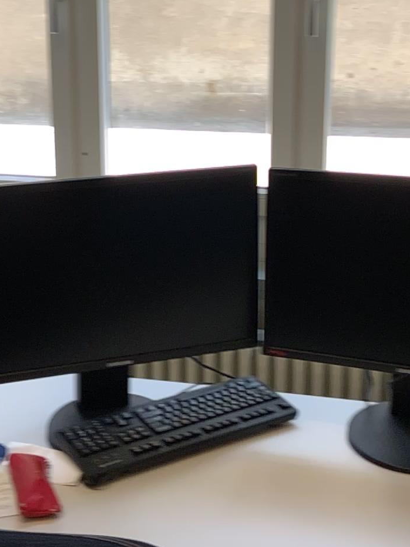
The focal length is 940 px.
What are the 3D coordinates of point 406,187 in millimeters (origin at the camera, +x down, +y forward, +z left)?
(-151, 1645, -353)

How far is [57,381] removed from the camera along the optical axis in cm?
212

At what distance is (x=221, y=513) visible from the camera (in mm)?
1585

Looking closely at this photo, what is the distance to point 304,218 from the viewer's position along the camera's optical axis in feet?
5.65

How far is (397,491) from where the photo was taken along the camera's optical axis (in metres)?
1.66

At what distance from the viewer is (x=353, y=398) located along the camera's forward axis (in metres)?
2.34

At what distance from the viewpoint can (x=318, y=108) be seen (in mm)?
2495

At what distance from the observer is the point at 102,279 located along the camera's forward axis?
171 centimetres

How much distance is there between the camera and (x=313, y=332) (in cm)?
177

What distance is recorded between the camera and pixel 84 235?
65.9 inches

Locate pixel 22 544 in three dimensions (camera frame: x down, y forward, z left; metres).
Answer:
(0.30, 1.09, 0.21)

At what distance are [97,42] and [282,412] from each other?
3.88 feet

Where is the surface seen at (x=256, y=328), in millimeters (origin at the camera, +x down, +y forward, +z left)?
(103, 1805, -98)
